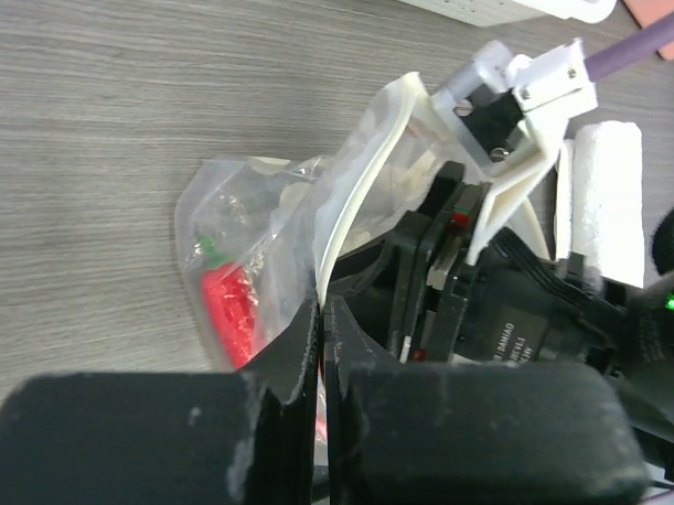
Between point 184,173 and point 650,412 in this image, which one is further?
point 184,173

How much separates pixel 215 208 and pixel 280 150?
0.064m

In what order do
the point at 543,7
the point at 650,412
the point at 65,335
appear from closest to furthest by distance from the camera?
1. the point at 650,412
2. the point at 65,335
3. the point at 543,7

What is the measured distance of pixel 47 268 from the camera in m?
0.238

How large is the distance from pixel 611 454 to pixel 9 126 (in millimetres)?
292

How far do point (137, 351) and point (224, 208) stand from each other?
103 mm

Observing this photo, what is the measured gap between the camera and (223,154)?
0.288 m

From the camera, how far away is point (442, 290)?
16.8 cm

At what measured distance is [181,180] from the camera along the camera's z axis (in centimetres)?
27.5

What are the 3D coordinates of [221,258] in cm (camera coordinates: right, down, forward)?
(-7.6, 0.4, 28.4)

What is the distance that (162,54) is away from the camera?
0.883ft

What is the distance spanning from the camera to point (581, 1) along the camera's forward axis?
31.6 centimetres

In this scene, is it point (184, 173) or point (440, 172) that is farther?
point (184, 173)

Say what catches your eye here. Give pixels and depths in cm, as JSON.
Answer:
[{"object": "chili", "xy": [229, 313], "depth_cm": 27.9}]

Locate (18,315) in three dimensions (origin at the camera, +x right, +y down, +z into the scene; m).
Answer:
(-0.173, 0.034, 0.232)

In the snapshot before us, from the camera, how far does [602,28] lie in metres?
0.516

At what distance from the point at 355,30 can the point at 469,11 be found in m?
0.102

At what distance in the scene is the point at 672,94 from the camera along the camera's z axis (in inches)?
23.73
